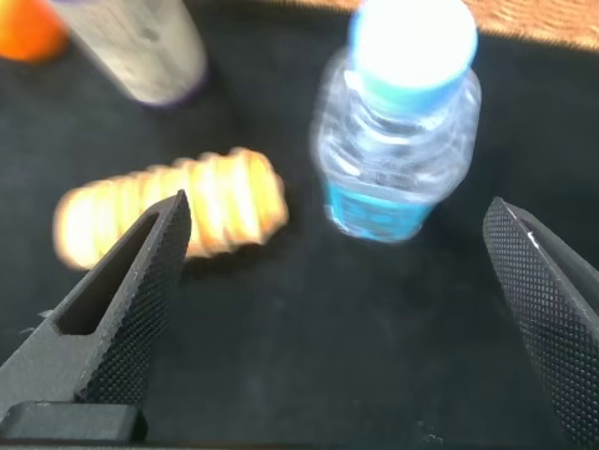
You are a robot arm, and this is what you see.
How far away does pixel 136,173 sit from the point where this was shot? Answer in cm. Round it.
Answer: 30cm or so.
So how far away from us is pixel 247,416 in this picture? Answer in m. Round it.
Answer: The camera is 0.25m from pixel 247,416.
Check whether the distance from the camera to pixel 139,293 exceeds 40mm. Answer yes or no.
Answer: Yes
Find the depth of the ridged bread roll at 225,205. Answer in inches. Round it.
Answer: Approximately 10in.
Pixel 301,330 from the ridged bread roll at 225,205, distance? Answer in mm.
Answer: About 93mm apart.
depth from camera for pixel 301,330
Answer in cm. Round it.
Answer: The depth is 26cm.
